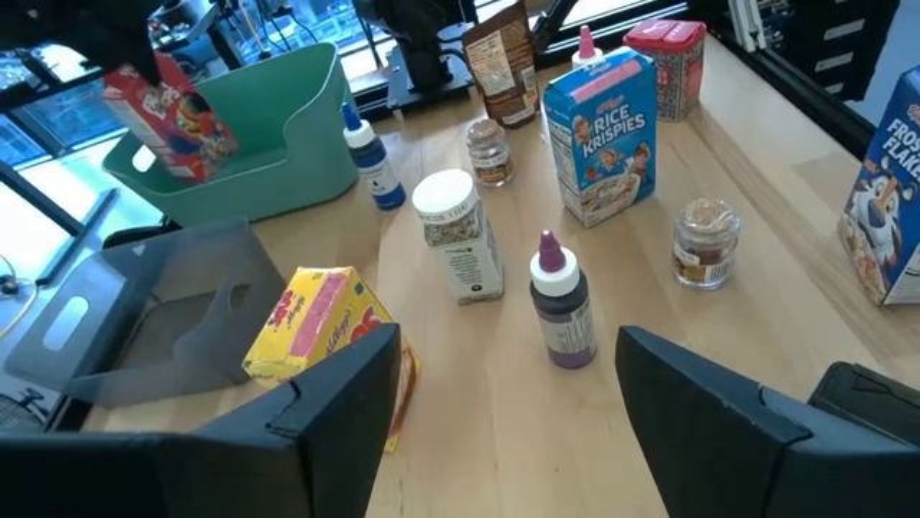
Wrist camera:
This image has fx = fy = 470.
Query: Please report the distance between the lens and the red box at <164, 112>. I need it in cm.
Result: about 49.2 cm
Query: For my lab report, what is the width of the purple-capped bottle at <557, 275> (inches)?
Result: about 1.3 in
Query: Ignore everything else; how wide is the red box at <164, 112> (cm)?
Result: about 8.0 cm
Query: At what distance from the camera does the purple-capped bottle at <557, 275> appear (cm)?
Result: about 26.8 cm
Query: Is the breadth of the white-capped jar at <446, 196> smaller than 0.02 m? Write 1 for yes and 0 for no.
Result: 0
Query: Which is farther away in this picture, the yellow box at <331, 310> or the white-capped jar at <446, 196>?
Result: the white-capped jar
